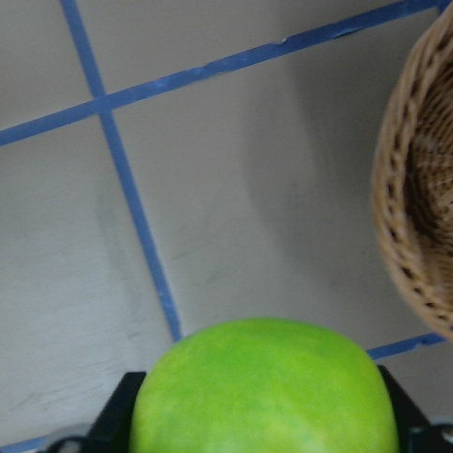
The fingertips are 6.6 inches off the table.
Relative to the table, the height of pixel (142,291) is 0.0 inches.
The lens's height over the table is 12.2 inches.
